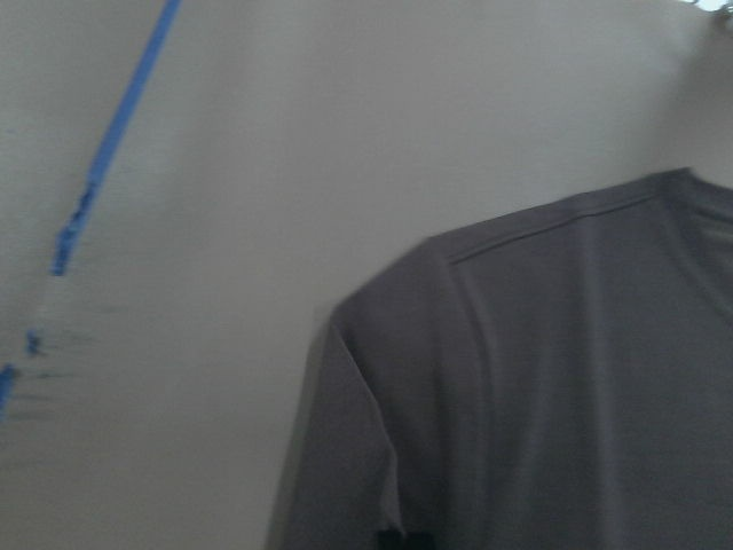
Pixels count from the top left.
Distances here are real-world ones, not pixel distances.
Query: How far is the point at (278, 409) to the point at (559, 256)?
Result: ~16.0 cm
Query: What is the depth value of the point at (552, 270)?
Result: Looks like 27.2 cm.
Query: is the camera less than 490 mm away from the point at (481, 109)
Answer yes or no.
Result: yes
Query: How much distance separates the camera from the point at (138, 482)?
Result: Roughly 21.6 cm.
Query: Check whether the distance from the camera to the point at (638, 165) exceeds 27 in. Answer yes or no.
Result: no
